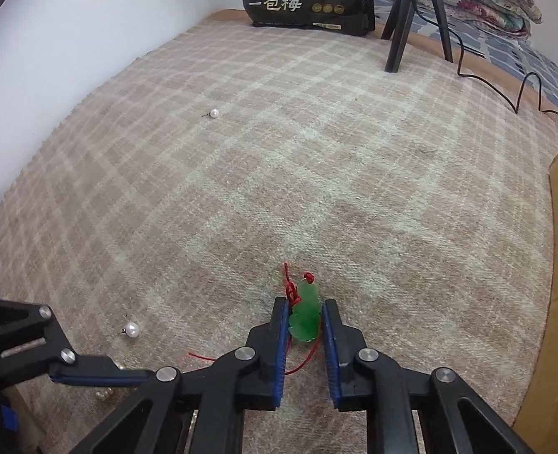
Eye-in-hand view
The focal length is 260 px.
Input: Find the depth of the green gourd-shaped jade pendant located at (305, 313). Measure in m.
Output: 0.117 metres
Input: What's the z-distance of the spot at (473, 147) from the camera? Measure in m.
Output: 0.159 metres
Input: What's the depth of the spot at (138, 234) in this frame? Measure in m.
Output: 0.161 metres
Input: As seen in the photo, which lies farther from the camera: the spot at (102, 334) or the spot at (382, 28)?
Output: the spot at (382, 28)
